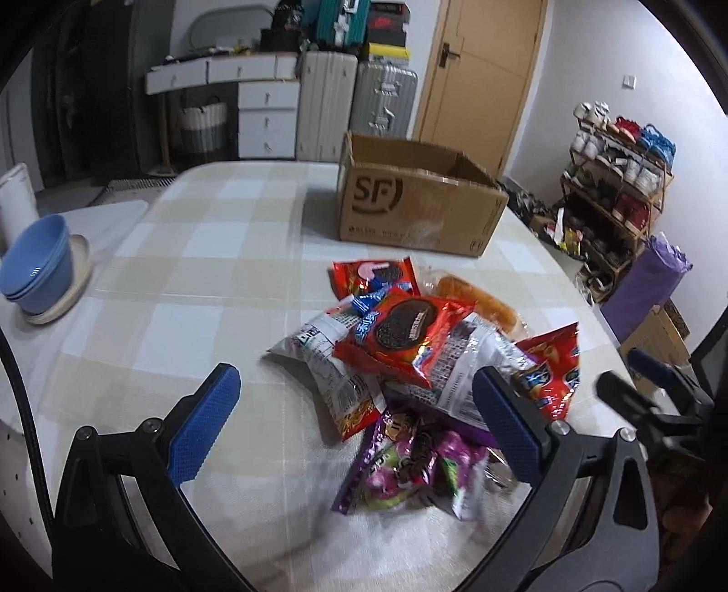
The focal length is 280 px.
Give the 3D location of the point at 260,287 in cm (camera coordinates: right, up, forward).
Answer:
(-10.8, 0.4, 29.0)

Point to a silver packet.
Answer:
[328, 364]

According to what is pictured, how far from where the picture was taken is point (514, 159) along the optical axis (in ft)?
8.340

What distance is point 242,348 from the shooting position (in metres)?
0.232

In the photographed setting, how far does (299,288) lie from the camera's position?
0.979ft

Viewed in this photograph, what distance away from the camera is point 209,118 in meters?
1.493

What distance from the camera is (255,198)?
1.437ft

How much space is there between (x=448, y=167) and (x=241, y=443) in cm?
53.2

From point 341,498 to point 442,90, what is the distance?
279.4 cm

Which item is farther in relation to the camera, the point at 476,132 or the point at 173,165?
the point at 476,132

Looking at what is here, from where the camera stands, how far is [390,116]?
1638mm

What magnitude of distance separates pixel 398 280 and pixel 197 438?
24.9cm

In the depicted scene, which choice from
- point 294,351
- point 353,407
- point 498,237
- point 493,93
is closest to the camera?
point 353,407

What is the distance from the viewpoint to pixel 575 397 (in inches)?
8.87

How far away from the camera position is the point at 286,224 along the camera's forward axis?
388 millimetres

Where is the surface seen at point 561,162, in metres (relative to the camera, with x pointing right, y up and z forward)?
(1.800, 1.149, 1.821)

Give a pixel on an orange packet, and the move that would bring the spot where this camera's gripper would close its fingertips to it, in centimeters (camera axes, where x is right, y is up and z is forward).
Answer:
[478,296], offset (12.3, 2.9, 14.1)

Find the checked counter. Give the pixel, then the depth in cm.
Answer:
[219, 237], 34.6 cm

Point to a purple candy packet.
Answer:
(410,465)

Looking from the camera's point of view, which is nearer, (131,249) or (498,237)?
(131,249)

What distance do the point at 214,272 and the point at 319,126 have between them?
1752 mm

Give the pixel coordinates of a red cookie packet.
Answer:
[401, 328]
